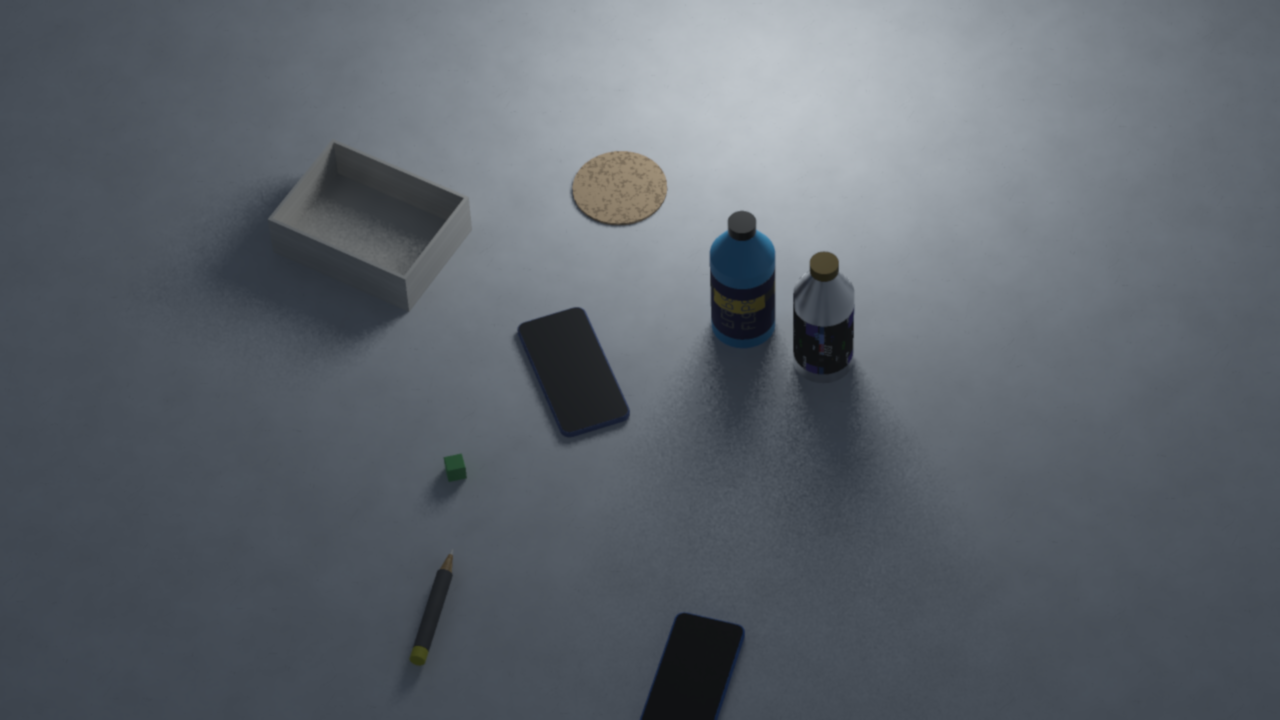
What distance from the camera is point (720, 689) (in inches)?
152.00

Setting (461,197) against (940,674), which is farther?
(461,197)

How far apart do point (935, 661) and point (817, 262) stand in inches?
16.84

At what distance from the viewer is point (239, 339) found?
163.70 inches

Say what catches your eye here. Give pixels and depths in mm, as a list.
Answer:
- bottle (823, 321): 4016 mm

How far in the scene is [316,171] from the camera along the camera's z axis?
13.910 feet

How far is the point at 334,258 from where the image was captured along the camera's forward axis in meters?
4.173

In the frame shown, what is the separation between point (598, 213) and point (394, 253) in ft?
0.739

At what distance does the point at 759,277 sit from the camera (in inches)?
159.17

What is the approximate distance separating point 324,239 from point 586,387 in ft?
1.166

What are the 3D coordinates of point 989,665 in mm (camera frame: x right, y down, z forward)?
(346, 303, 3878)

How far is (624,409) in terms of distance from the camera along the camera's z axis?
407.5cm

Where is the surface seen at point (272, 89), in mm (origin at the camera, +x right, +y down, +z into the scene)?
(-411, -302, 4374)

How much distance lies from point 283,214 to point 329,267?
7.8 centimetres

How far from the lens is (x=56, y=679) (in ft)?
12.800

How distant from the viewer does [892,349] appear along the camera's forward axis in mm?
4123
